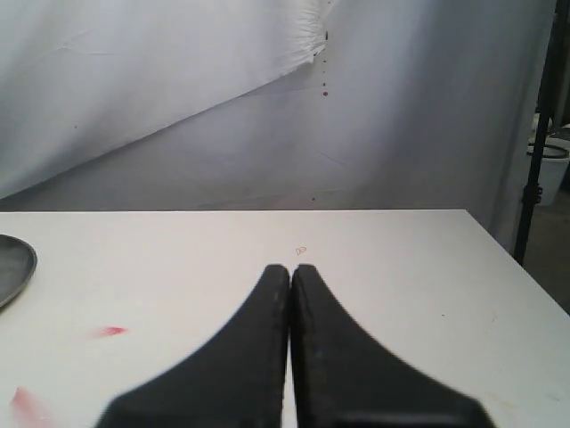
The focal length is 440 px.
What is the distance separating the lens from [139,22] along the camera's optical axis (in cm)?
72.1

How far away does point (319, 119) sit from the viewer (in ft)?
2.678

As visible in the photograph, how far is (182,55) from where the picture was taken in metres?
0.748

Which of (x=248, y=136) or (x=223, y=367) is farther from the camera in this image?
(x=248, y=136)

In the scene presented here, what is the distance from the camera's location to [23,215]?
651 mm

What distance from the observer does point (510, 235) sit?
939 mm

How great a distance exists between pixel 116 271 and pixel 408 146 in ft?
1.895

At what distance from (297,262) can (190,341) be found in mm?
174

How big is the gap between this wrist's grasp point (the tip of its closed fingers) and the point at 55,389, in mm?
333

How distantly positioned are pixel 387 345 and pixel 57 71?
67.4 centimetres

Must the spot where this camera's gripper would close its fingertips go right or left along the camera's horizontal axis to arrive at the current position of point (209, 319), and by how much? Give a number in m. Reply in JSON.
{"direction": "left", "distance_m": 0.077}

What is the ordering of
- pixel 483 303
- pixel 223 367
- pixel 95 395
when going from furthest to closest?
pixel 483 303 → pixel 95 395 → pixel 223 367

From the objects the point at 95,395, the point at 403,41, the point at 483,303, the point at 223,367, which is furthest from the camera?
the point at 403,41

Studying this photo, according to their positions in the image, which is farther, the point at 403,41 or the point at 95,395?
the point at 403,41

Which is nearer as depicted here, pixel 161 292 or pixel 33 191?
pixel 161 292

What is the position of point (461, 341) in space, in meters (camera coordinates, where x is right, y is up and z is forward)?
(0.170, -0.138, 0.423)

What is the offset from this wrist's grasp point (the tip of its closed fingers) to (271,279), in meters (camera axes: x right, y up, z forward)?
(-0.005, 0.014, -0.015)

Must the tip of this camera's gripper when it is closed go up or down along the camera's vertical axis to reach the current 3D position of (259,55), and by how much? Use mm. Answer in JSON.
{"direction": "up", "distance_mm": 275}

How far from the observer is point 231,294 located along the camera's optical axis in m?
0.483

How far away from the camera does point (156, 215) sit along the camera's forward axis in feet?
2.159

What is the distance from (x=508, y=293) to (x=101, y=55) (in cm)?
69.4

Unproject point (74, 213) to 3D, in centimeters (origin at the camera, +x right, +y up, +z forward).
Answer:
(-31.3, -2.6, 66.1)

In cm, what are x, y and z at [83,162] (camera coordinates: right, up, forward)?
(-36.8, 6.1, 81.2)

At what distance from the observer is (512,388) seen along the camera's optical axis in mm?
372

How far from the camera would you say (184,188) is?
0.858 metres

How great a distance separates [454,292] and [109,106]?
0.628m

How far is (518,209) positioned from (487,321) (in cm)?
54.6
